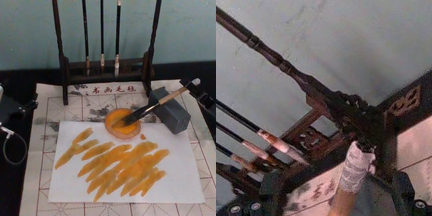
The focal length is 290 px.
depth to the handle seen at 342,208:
186 mm.
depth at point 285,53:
430 mm.
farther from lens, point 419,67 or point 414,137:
Point 419,67.
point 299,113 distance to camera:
520 mm.
